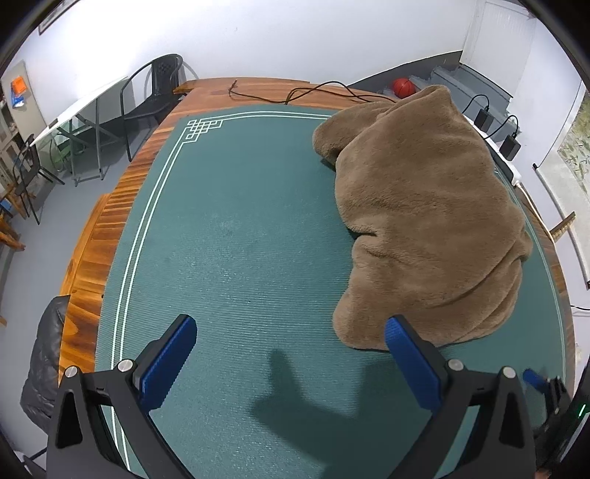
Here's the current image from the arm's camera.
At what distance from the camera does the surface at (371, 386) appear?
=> Around 16.1 cm.
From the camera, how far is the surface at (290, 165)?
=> Around 28.5 cm.
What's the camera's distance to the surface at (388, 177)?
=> Around 18.3 cm.
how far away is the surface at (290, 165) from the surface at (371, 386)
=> Around 27.1 cm.
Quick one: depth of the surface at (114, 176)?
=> Around 133.8 cm.
